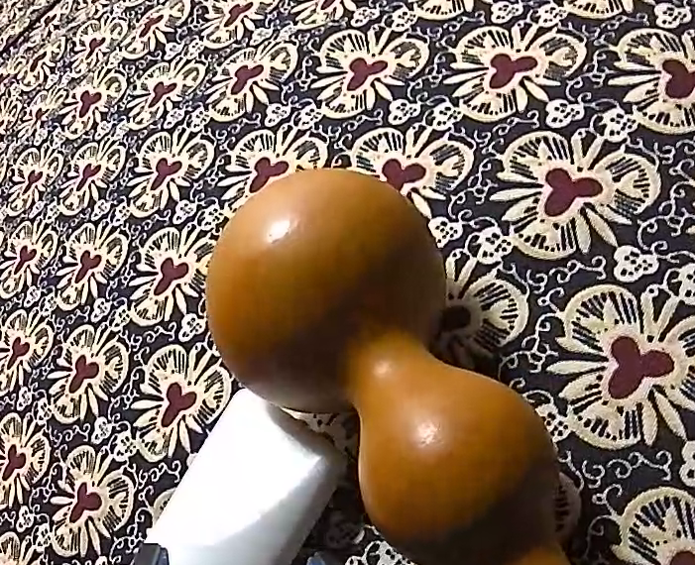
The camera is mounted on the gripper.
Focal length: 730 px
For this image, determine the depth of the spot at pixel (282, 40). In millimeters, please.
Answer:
274 millimeters, roughly.
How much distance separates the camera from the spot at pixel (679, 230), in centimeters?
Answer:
Depth: 16.4 centimeters.
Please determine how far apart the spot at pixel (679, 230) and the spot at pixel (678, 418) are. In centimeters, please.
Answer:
About 4.5 centimeters apart.
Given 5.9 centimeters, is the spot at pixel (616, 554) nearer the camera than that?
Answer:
Nope.
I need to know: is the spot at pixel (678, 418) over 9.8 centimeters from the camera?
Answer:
Yep.
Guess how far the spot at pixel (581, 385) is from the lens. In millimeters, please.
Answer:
162 millimeters.
